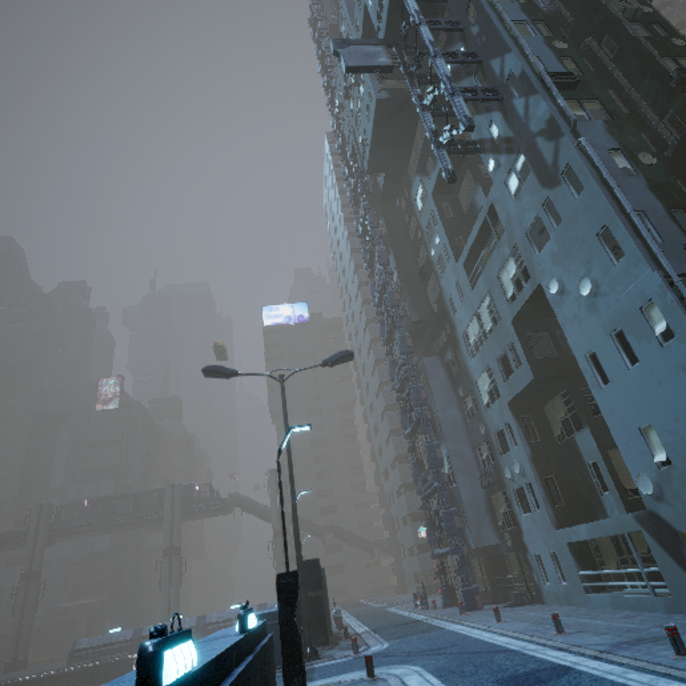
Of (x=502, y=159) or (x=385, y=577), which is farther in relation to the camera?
(x=385, y=577)

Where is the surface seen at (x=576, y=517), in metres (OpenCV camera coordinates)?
(10.44, 7.79, 18.66)

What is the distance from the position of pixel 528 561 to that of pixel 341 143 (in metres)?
41.6

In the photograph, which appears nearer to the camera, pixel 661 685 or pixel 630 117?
pixel 661 685

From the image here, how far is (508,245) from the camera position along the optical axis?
64.4ft

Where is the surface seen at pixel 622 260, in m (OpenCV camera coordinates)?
(8.78, -2.58, 13.10)

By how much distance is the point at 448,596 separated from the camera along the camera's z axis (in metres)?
26.2

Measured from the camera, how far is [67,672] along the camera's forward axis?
132ft

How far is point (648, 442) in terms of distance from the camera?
42.4 ft

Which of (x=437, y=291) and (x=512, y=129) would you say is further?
(x=437, y=291)

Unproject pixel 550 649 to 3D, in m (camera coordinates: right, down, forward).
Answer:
(5.81, 8.53, 11.63)

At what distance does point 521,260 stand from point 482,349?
236 inches

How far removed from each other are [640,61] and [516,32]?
590 cm

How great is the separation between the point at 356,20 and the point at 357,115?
616 cm

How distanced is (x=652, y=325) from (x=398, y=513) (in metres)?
41.4

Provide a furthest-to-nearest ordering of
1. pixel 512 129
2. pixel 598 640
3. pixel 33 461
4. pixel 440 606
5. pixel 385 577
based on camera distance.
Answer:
pixel 33 461 → pixel 385 577 → pixel 440 606 → pixel 512 129 → pixel 598 640

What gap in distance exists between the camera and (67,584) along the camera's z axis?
2549 inches

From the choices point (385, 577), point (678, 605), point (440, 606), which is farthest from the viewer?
point (385, 577)

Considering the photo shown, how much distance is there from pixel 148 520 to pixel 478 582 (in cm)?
4714

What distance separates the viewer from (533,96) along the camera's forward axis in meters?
16.7

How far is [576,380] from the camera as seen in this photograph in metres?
18.7

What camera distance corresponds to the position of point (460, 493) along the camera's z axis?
81.4ft

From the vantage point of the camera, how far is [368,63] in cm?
2388
